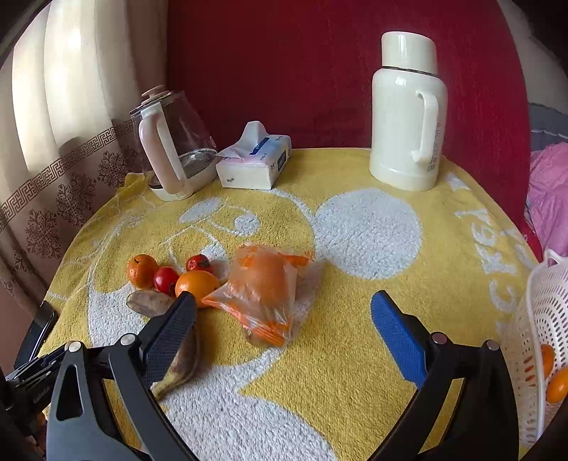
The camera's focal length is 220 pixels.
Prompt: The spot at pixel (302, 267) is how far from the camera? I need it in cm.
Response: 21.1 centimetres

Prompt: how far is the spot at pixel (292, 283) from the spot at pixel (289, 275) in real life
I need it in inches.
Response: 0.3 inches

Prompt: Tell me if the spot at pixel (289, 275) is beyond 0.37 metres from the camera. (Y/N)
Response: N

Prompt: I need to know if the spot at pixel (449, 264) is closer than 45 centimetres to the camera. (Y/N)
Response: Y

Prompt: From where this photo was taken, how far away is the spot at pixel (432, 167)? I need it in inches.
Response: 10.5 inches

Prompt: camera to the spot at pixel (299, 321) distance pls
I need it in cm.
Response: 17.1 centimetres

